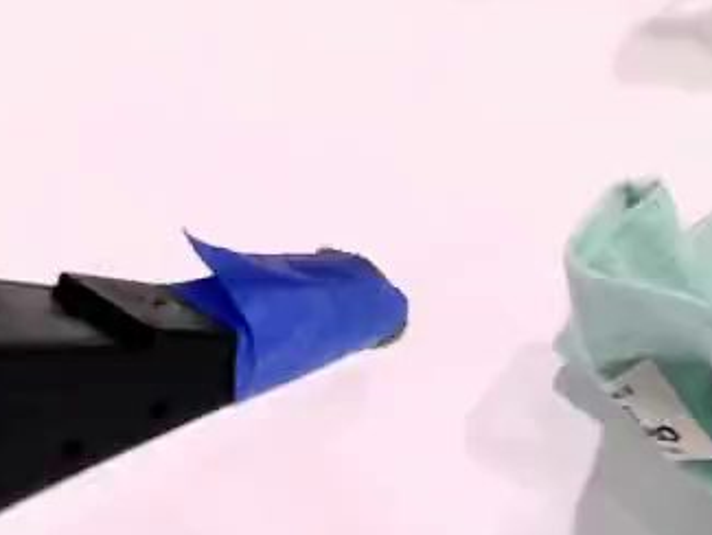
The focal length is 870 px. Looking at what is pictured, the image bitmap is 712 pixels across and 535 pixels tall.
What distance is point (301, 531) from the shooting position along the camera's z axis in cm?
18.4

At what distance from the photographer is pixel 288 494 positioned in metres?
0.19

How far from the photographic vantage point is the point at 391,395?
19.4 centimetres

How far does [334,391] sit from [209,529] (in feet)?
0.14

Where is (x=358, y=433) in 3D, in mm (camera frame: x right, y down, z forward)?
(1, 37, 193)

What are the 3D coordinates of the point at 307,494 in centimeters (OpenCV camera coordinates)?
(-1.1, 5.1, 19.0)

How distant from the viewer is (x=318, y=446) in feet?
0.64

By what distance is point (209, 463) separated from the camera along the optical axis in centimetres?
21.1

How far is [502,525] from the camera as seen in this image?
160mm

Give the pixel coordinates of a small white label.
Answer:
(656, 417)

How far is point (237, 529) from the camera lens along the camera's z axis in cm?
19.4

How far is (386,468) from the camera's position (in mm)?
183
